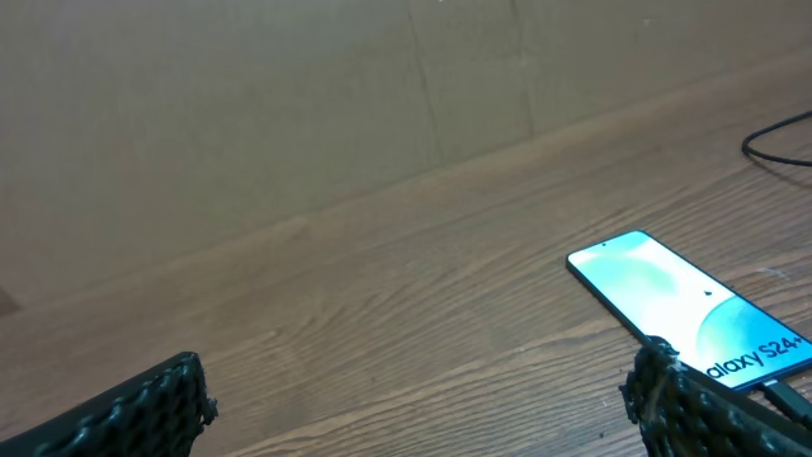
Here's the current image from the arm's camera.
Taken left-right from the claw, the phone is located 195 mm right.
Along where the gripper points, the separation between its tips and the phone is 162 mm.
